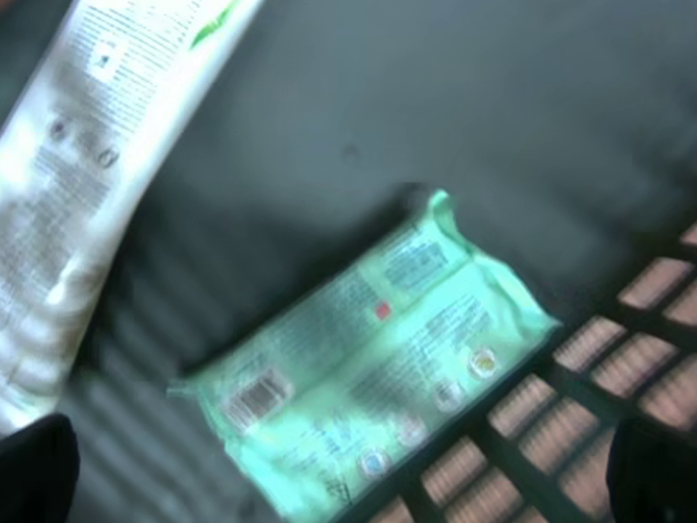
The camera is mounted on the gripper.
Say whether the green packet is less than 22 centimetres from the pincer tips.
yes
